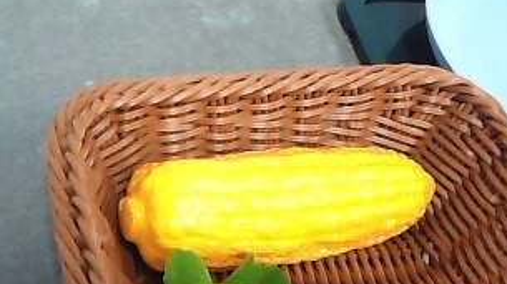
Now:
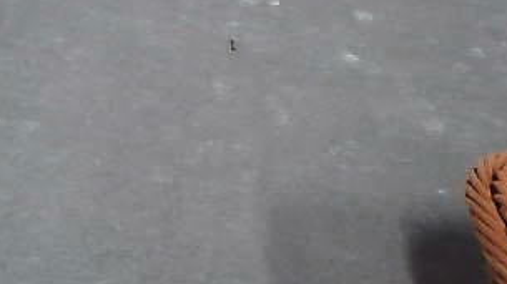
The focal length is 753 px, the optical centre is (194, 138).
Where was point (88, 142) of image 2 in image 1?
out of view
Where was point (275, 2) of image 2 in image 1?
out of view
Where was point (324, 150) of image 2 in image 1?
out of view
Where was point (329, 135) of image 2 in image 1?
out of view
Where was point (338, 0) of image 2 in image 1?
out of view
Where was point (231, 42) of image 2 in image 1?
out of view
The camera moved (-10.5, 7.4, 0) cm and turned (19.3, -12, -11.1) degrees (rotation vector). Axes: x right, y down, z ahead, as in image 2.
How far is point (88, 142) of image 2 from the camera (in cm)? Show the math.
Same point in image 1: out of view, so can't triangulate
Depth ≈ 37.2 cm
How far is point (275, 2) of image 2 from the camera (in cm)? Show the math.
Same point in image 1: out of view, so can't triangulate
Depth ≈ 55.7 cm
